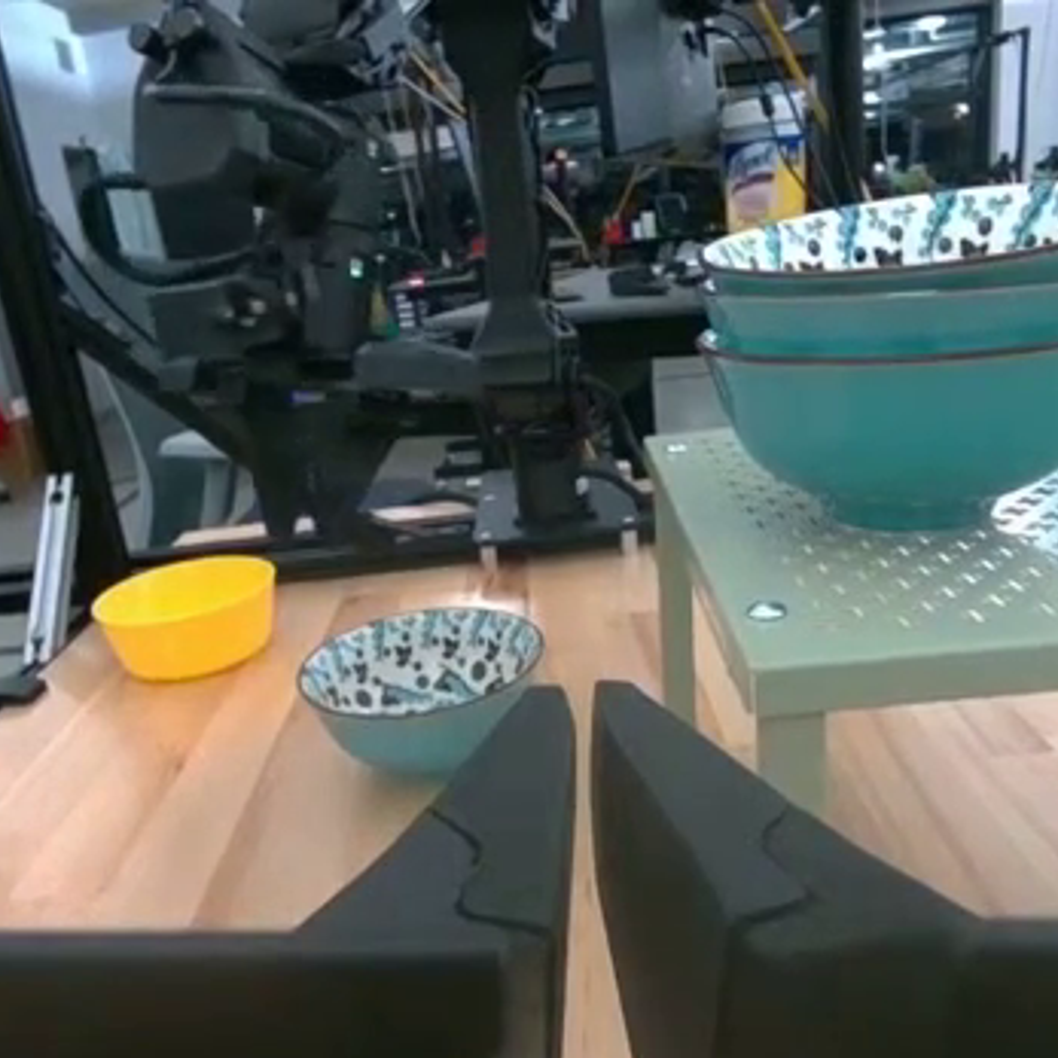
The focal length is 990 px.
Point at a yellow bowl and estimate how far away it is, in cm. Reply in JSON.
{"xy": [169, 623], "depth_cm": 60.6}
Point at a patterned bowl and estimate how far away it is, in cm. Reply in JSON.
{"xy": [413, 684], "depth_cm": 52.2}
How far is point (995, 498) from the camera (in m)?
0.266
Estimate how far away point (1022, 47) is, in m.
4.545
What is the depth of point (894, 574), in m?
0.252
